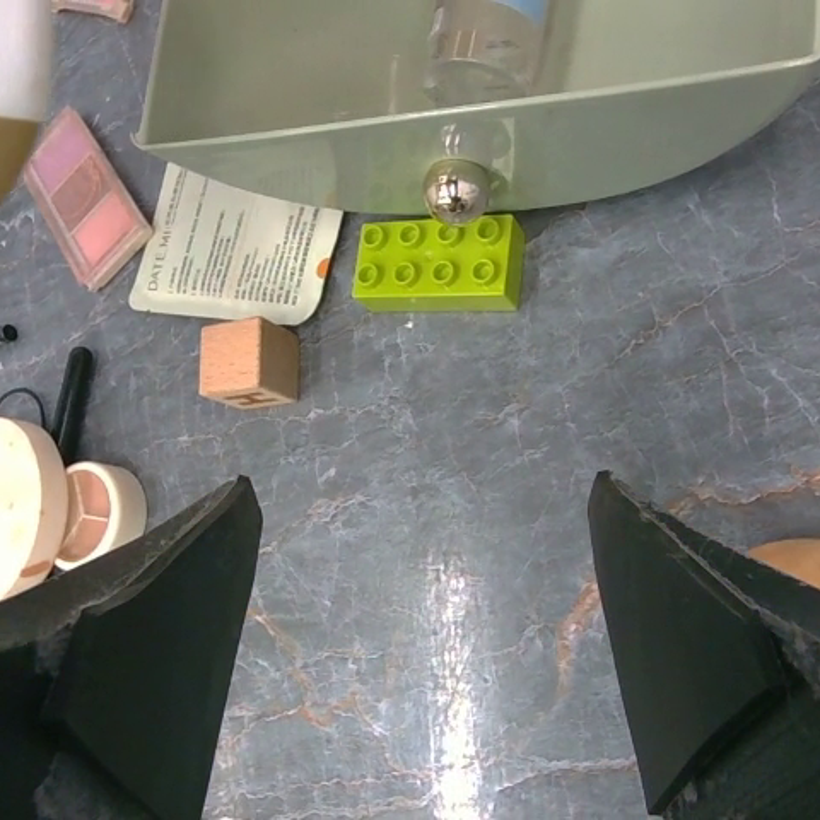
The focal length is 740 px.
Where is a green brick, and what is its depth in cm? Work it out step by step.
Position in the image: (431, 265)
Endpoints: (357, 263), (521, 263)
Apparent size = 521 - 357 = 164 px
True size: about 6.4 cm
Distance from the camera = focal length * true size / apparent size = 740 * 6.4 / 164 = 28.9 cm
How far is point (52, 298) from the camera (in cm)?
39.0
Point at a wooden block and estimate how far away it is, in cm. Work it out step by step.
Position in the image: (250, 349)
Endpoints: (202, 363), (298, 363)
Apparent size = 298 - 202 = 96 px
True size: about 3.9 cm
Distance from the camera = focal length * true size / apparent size = 740 * 3.9 / 96 = 30.1 cm
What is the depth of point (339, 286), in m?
0.320
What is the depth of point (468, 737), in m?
0.260
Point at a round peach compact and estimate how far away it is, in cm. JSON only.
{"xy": [105, 491], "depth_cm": 32.6}
